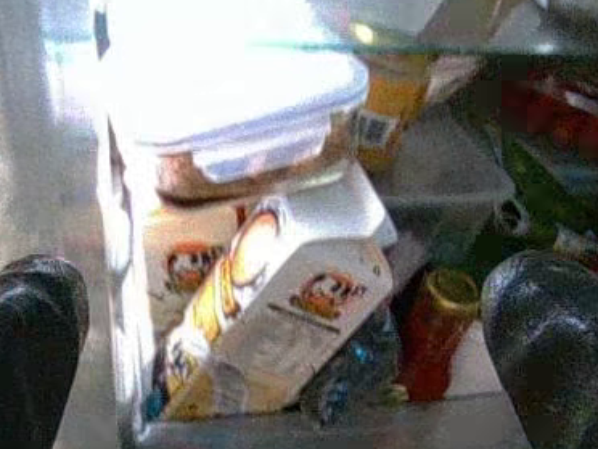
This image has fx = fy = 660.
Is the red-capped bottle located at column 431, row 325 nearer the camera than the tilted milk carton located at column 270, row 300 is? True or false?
false
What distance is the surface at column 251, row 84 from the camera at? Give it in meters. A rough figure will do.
0.32 m
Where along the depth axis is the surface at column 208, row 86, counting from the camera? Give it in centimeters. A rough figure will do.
32 cm
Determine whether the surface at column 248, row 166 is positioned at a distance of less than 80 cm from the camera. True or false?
true
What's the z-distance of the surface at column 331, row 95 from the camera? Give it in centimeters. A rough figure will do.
33 cm
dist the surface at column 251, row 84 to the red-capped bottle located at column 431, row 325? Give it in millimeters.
198 mm
